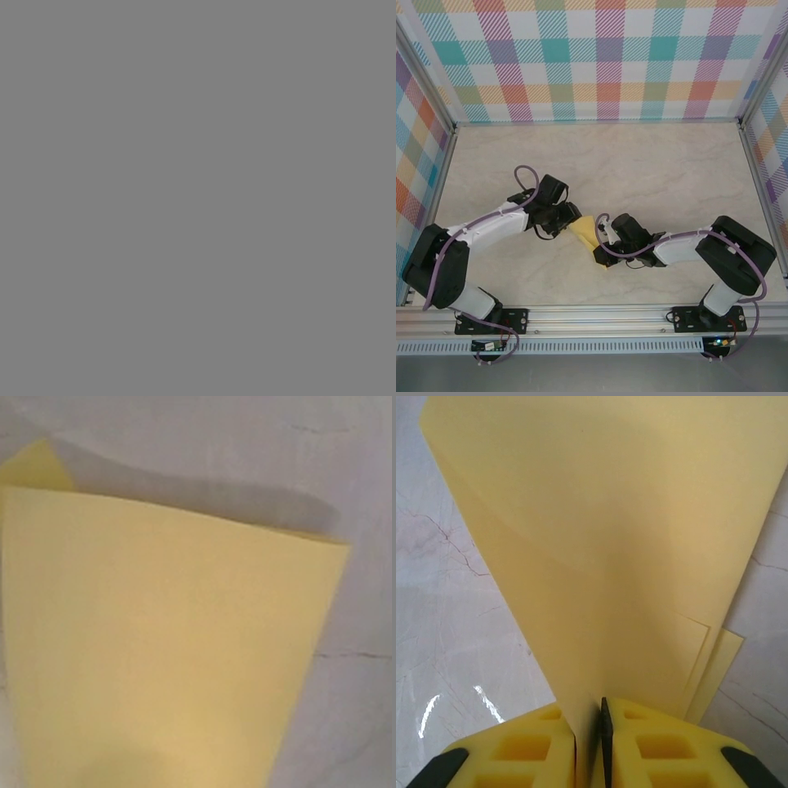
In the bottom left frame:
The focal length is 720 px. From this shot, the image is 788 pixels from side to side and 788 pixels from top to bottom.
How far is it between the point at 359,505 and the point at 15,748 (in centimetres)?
9.9

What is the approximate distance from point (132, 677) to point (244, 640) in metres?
0.03

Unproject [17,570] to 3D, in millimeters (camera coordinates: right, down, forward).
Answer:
(-34, -4, 135)

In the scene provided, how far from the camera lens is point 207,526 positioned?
15.5 cm

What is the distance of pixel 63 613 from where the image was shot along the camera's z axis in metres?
0.14

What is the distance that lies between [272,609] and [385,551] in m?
0.04

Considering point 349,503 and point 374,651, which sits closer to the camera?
point 349,503

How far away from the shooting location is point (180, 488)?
0.15 metres

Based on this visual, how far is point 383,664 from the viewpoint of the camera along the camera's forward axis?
0.20m

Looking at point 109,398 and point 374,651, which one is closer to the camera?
point 109,398

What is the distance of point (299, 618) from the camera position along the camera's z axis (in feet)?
0.58

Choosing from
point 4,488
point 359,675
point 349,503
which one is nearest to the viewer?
point 4,488

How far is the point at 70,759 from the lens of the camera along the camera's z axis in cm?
15.4

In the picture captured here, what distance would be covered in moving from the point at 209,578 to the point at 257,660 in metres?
0.03

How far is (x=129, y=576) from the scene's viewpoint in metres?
0.15

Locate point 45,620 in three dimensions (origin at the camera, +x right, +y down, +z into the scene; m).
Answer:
(-0.030, 0.006, 0.140)

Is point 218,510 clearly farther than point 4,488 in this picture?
Yes

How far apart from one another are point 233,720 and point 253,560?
1.61 inches

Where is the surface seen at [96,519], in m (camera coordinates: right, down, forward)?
(-0.020, -0.014, 0.139)

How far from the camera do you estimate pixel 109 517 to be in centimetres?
14.1

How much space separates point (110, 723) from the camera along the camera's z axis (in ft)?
0.51

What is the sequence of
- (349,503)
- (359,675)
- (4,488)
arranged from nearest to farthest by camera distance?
1. (4,488)
2. (349,503)
3. (359,675)

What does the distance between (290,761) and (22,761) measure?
3.06 inches
